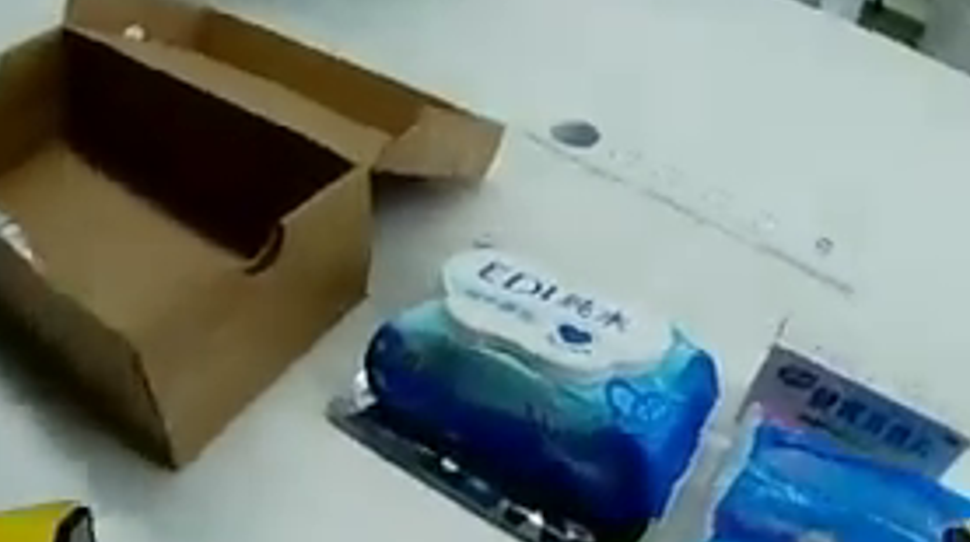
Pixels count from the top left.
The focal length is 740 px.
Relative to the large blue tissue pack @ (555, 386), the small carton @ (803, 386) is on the right in the image.
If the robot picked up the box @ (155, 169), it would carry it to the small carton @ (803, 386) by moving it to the right in the frame.
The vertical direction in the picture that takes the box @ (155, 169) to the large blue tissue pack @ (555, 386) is down.
